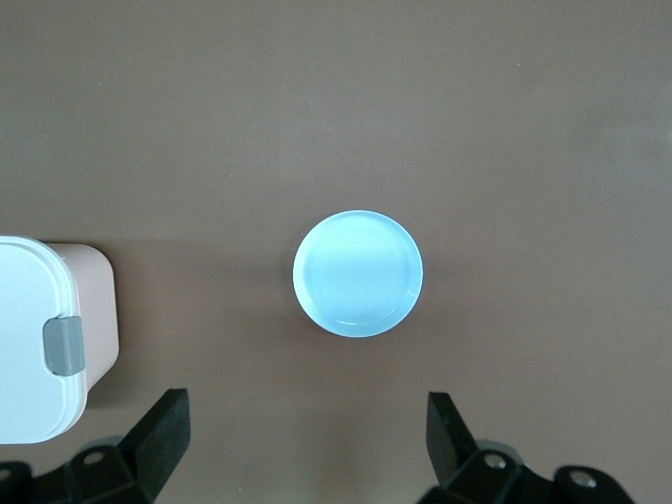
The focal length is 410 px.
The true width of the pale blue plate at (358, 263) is 7.2 in.
